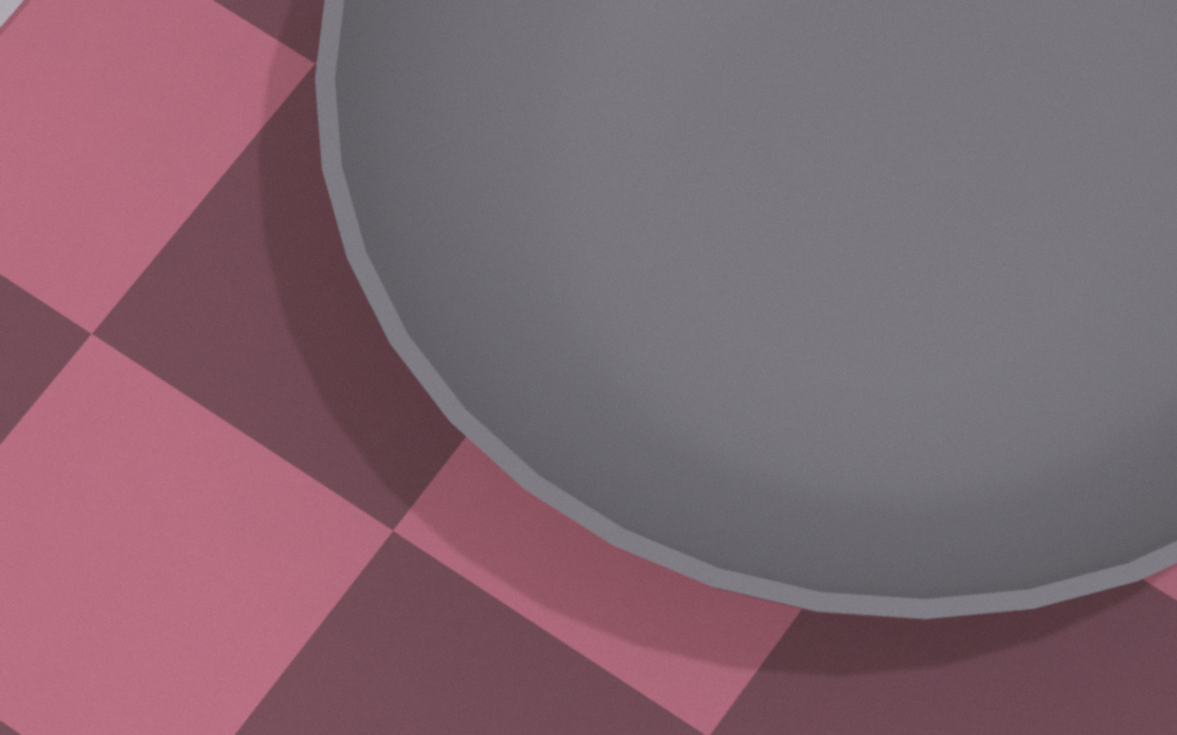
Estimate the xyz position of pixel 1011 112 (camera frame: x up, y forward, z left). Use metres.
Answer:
(0.041, 0.682, -0.068)

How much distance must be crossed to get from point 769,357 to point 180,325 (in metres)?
0.094

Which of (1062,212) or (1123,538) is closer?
(1123,538)

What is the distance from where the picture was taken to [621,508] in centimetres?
63.0

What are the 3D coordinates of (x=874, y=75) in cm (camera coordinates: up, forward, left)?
(4.7, 68.5, -4.7)

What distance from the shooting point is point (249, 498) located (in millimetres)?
660

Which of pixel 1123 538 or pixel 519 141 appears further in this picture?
pixel 519 141

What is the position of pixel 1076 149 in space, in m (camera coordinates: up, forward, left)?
(0.035, 0.679, -0.079)

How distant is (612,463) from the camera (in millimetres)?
643

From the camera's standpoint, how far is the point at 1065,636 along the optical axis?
64.9cm

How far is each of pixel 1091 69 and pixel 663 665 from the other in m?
0.123

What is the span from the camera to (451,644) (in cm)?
65.0

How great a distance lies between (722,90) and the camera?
26.96 inches

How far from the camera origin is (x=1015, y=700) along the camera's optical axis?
644 mm

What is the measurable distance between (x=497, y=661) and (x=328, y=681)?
0.086ft

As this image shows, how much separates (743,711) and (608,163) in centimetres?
9.5

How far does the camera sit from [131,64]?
693 mm

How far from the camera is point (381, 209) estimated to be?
646 millimetres

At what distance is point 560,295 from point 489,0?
5.1 centimetres

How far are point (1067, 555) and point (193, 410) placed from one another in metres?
0.141
